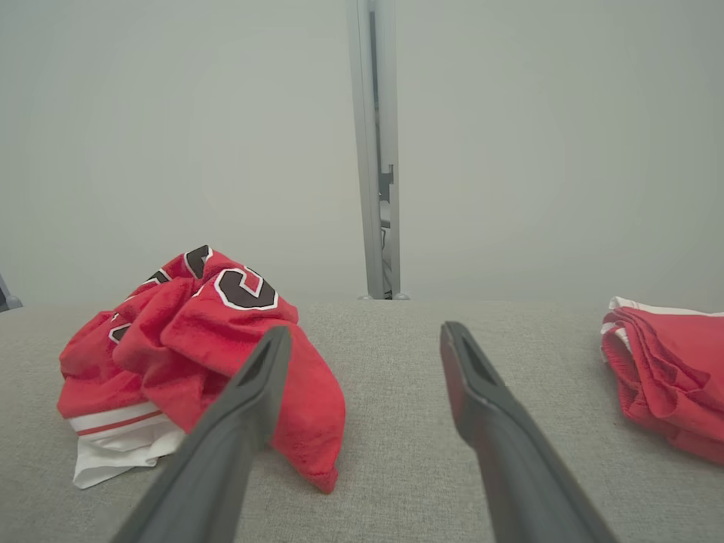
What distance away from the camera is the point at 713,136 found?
22.77 inches

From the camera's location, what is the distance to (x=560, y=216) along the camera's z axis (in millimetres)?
666

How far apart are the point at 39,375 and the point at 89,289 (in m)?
0.647

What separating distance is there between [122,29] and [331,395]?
2.567ft

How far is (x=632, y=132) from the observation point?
0.601 meters

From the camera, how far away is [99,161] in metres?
0.768

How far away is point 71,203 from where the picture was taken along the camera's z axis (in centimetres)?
81.5

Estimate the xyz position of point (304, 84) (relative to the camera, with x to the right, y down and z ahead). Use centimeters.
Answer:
(-9.9, -32.1, 66.2)

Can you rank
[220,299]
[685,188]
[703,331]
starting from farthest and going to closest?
[685,188] > [703,331] > [220,299]

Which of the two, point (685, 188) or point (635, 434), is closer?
point (635, 434)

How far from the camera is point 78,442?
25.1 cm

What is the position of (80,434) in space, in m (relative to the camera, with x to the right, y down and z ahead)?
(-0.183, 0.105, 0.230)

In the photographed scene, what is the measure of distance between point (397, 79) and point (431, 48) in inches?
2.68

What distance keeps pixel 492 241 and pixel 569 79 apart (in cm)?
27.7

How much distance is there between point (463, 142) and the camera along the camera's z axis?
65.7 centimetres

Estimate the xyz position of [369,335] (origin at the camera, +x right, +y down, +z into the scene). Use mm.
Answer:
(8, 66, 380)

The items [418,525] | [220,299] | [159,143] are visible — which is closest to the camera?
[418,525]

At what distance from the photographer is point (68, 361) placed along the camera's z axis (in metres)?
0.268

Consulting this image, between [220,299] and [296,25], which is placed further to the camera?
[296,25]

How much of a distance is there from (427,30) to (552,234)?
0.400 metres

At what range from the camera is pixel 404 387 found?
0.297 meters

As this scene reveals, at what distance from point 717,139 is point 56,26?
3.762 ft
